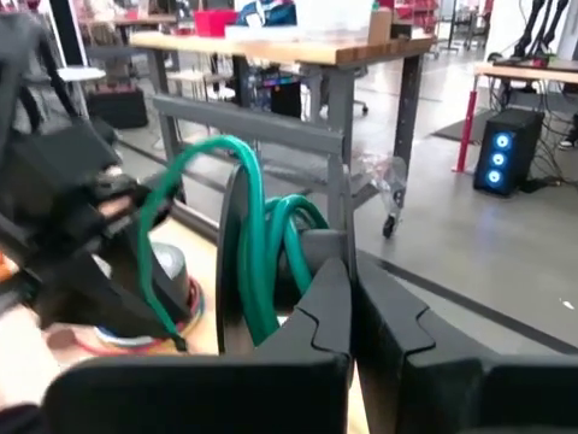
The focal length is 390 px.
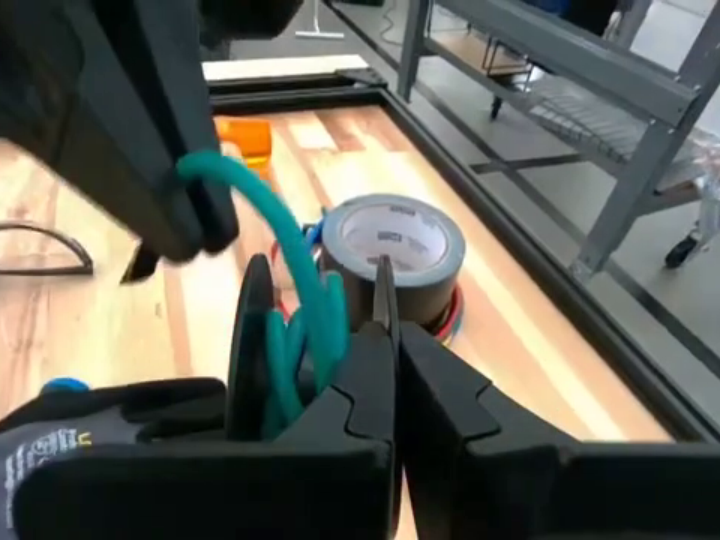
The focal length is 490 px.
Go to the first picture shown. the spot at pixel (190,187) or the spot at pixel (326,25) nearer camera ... the spot at pixel (326,25)
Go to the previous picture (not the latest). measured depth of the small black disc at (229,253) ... 0.11 m
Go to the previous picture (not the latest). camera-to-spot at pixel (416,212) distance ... 2.32 m
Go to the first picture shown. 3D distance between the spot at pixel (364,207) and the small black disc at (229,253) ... 2.34 m
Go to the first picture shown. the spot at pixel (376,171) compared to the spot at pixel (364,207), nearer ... the spot at pixel (376,171)
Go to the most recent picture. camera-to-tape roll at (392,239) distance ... 0.40 m
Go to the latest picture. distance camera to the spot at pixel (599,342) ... 0.39 m
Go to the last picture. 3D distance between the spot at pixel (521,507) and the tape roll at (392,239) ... 0.35 m
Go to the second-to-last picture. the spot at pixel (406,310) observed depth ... 0.07 m
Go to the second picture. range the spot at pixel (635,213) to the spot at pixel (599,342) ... 1.11 m
